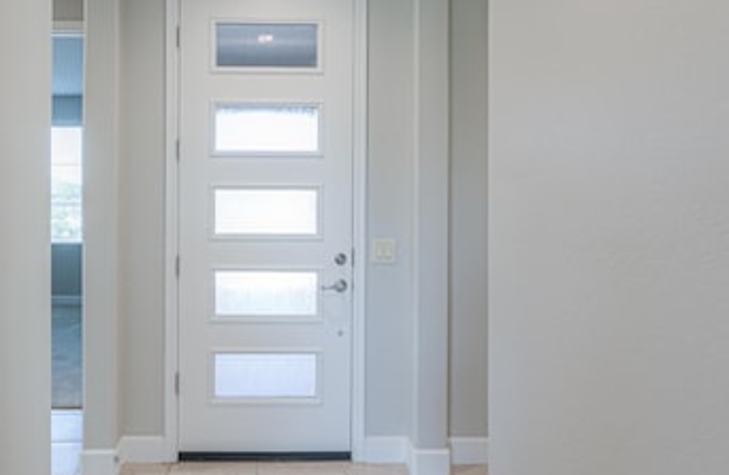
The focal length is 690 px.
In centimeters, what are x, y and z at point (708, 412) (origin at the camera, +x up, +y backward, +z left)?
(-29, -119, -57)

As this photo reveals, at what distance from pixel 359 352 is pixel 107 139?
1.60m

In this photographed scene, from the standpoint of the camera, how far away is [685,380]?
125 cm

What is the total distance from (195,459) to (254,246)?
1.11 metres

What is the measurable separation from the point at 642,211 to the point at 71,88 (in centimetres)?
804

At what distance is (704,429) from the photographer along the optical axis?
120 cm

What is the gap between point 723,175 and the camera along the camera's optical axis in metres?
1.15

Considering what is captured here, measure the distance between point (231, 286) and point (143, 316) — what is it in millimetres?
456

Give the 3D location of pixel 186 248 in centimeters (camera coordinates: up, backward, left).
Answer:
(-5, -337, 90)

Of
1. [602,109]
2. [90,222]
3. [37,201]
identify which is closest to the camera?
[602,109]

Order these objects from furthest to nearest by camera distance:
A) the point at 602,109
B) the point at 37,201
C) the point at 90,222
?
the point at 90,222, the point at 37,201, the point at 602,109

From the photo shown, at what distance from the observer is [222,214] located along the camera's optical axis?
3.41 meters

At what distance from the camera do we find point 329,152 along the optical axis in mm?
3435

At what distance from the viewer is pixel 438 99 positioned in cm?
331

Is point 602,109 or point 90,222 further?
point 90,222

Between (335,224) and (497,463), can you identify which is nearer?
(497,463)

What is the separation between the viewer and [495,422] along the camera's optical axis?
2.20 metres

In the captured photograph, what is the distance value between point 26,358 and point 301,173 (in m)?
1.80

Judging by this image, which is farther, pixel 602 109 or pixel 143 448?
pixel 143 448

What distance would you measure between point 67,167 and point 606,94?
8142mm

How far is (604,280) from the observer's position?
153 cm

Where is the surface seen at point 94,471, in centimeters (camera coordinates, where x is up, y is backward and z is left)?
(-111, -314, 128)

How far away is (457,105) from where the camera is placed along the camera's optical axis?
347 cm
